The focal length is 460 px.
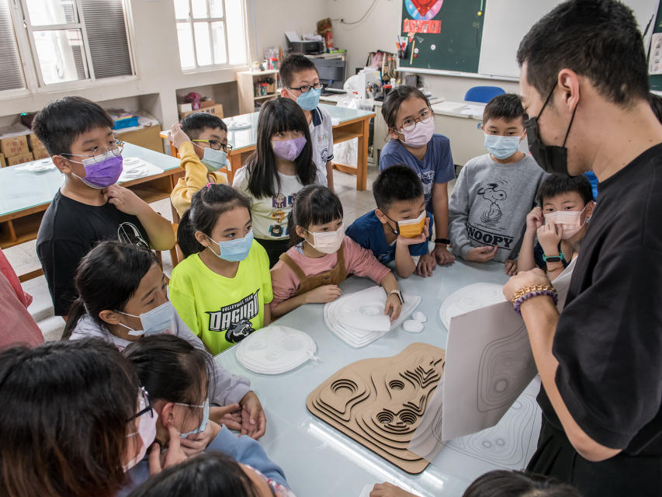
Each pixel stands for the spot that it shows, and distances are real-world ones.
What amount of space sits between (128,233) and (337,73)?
4819 mm

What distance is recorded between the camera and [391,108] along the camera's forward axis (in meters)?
2.08

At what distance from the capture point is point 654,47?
14.4 ft

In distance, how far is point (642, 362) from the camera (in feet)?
1.91

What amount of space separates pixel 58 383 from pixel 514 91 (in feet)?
18.4

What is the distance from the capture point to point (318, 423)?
109 centimetres

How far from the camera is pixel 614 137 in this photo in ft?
2.23

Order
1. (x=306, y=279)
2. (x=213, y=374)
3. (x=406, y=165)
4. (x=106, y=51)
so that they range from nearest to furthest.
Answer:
(x=213, y=374) → (x=306, y=279) → (x=406, y=165) → (x=106, y=51)

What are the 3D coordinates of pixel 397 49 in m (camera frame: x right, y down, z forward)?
(0.90, -2.70, 6.24)

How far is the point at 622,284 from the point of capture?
0.59 meters

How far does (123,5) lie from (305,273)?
16.2 ft

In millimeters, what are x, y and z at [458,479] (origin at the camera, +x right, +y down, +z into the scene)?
(266, 483, 966)

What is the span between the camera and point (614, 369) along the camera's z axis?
593mm

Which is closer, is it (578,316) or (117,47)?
(578,316)

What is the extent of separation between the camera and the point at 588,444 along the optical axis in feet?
2.22

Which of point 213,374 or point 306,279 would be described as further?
point 306,279

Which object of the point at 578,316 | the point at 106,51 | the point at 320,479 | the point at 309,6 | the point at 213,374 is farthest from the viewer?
the point at 309,6

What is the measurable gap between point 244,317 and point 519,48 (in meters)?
1.13

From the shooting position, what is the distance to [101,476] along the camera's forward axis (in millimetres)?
658

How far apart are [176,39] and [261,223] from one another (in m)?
4.52

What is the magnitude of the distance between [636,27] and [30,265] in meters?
3.85

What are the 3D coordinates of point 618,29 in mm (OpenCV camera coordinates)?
(402, -306, 653)

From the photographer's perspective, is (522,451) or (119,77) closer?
(522,451)
